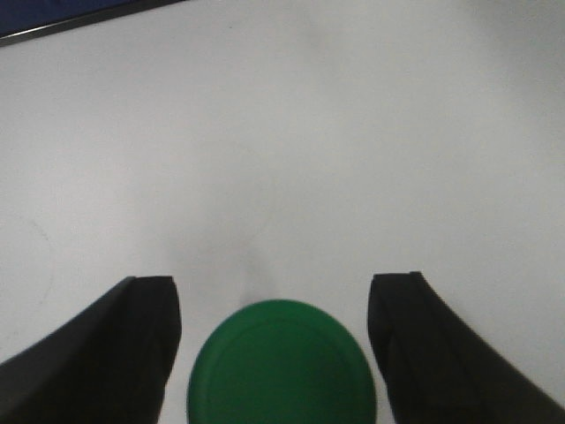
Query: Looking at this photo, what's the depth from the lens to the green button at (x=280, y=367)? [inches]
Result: 4.6
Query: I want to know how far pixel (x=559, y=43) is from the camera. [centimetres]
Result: 19.9
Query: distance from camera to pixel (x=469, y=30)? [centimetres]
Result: 20.7
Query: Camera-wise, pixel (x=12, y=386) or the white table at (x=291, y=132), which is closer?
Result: pixel (x=12, y=386)
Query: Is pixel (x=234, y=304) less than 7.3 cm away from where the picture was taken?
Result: no
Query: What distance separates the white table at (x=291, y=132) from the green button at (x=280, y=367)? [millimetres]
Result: 111
